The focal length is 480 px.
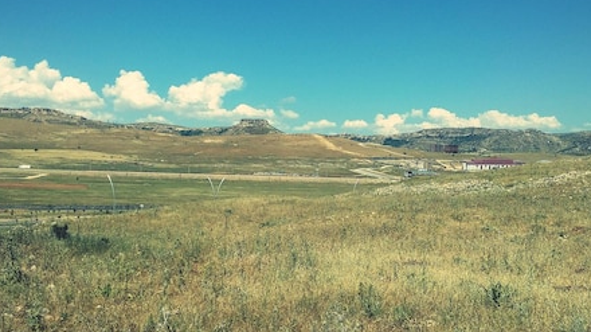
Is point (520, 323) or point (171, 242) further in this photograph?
point (171, 242)

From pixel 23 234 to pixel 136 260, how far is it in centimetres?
611

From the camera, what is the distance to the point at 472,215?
28.7 metres

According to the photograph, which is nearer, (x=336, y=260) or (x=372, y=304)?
(x=372, y=304)

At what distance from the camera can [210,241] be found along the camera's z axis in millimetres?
19620

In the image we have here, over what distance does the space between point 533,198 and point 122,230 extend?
3021 cm

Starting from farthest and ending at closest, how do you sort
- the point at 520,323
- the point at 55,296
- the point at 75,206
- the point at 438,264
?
the point at 75,206 → the point at 438,264 → the point at 55,296 → the point at 520,323

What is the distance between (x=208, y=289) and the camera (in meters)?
12.6

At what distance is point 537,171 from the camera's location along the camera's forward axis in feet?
167

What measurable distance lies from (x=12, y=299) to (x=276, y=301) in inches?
253

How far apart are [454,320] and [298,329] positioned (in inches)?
126

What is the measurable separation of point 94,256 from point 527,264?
14512 mm

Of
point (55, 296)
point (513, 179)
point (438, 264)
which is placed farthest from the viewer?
point (513, 179)

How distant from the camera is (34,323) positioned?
33.7ft

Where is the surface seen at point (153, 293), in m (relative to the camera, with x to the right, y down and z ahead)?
(-3.68, 3.33, 12.50)

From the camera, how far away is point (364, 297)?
11.3m

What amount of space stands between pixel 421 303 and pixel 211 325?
4738 mm

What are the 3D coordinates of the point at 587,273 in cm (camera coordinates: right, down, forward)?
(879, 324, 1441)

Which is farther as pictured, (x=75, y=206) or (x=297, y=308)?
(x=75, y=206)

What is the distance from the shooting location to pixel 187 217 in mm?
34242

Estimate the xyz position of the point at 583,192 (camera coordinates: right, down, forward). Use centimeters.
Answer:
(2232, 211, 3735)

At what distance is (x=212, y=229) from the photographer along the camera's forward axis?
89.7 feet

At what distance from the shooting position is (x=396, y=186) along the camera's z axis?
199ft
